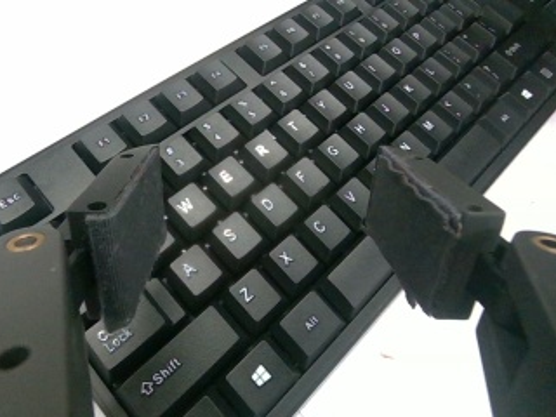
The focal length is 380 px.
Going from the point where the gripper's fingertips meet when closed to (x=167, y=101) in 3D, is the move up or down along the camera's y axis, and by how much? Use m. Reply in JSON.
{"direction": "up", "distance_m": 0.039}

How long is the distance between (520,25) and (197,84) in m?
0.195

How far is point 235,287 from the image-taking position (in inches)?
4.94

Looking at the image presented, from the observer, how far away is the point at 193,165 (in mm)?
139

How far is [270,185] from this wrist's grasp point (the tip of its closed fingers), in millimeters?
37

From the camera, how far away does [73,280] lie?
70mm

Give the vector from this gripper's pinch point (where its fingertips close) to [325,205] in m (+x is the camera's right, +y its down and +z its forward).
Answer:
(0.024, 0.004, 0.041)

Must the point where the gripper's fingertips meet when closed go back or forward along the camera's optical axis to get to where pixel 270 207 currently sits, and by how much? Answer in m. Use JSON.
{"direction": "forward", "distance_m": 0.032}

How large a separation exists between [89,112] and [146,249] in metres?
0.103

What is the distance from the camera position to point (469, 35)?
0.210m

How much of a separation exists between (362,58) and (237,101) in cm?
7.2

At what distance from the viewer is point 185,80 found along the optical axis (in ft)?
0.510

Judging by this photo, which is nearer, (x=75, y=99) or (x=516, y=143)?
(x=75, y=99)

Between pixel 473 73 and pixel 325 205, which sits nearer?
pixel 325 205

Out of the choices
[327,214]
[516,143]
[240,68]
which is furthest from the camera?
[516,143]

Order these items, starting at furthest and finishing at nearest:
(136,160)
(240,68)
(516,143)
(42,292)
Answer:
(516,143), (240,68), (136,160), (42,292)

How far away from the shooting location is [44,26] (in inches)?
7.07

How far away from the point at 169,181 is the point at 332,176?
0.065 metres

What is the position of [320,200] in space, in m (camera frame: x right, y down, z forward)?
(0.016, -0.003, 0.151)

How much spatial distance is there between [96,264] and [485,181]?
0.166 meters

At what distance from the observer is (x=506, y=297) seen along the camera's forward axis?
69 mm

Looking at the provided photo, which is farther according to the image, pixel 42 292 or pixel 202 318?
pixel 202 318

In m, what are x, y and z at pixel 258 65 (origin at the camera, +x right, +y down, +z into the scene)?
(-0.009, -0.065, 0.170)

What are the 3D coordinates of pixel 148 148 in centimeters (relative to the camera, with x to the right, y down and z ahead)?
(-3.6, -1.7, 10.2)

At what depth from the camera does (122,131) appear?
14.4 centimetres

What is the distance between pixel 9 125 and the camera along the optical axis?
0.152m

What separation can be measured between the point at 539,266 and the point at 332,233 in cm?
7.7
